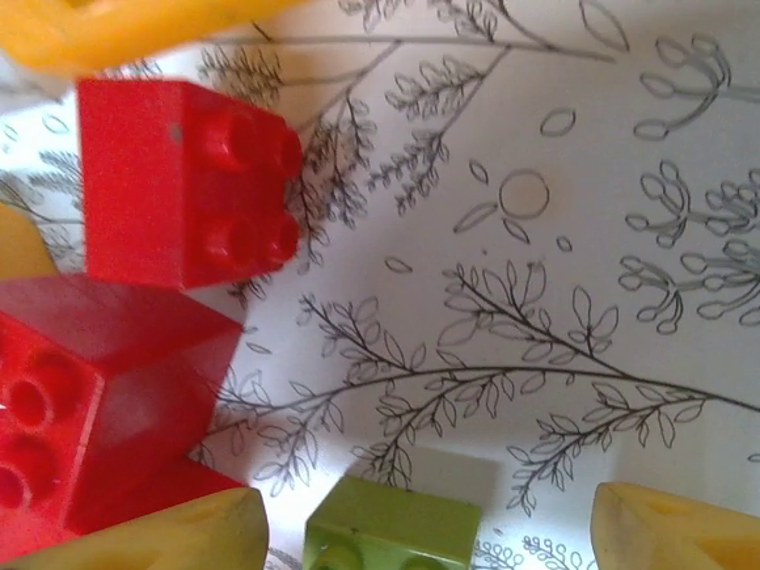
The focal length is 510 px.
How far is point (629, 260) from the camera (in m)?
0.09
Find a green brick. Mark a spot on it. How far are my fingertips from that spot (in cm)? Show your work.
Where the fingertips would meet: pixel (429, 509), depth ≈ 9.3 cm
Green brick: pixel (389, 557), depth ≈ 9.6 cm
Forward = object depth - fingertip depth = 9.6 - 9.3 = 0.3 cm
Right of the fingertips ≈ -0.7 cm
Down from the fingertips ≈ 1.0 cm
Distance = sqrt(forward^2 + right^2 + down^2) = sqrt(0.3^2 + (-0.7)^2 + 1.0^2) = 1.3 cm
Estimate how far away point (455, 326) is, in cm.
10.3
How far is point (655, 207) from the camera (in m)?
0.09
